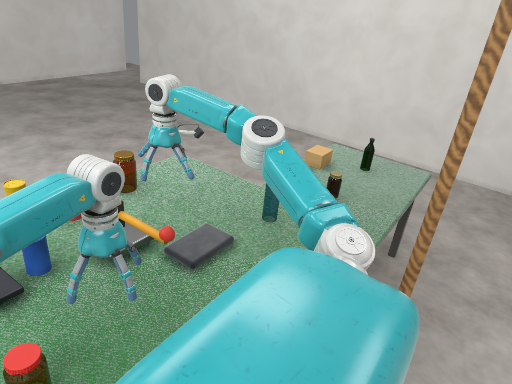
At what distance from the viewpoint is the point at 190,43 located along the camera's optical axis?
5.500 meters

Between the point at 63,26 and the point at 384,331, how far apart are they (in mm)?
6795

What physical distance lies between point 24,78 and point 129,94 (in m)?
1.571

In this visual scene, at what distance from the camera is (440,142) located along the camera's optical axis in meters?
4.033

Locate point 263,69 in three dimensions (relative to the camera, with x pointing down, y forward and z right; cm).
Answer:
(-157.4, 495.7, 9.6)

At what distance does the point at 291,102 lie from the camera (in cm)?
488.4

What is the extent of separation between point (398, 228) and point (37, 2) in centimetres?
578.3

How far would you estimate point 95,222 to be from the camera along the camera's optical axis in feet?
2.147

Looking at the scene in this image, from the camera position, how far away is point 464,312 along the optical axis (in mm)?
2268

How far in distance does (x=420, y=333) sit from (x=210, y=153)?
262.5cm

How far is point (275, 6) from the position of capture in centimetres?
457.8

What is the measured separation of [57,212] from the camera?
56.1 cm

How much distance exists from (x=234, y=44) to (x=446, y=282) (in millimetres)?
3920

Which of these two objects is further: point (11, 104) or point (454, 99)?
point (11, 104)

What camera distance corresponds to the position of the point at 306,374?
1.333 feet

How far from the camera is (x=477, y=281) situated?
2.543 metres

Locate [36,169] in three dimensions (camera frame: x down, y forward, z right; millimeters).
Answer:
(-193, 3310, -1883)

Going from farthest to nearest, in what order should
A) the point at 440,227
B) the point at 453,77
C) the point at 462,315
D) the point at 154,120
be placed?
the point at 453,77, the point at 440,227, the point at 462,315, the point at 154,120

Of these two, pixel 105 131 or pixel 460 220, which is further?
pixel 105 131

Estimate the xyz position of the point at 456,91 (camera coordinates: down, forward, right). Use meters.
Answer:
(-0.988, 3.793, 1.971)

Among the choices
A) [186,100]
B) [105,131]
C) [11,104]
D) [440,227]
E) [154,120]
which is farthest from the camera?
[11,104]

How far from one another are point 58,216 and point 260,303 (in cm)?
32.1

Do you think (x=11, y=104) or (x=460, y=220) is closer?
(x=460, y=220)
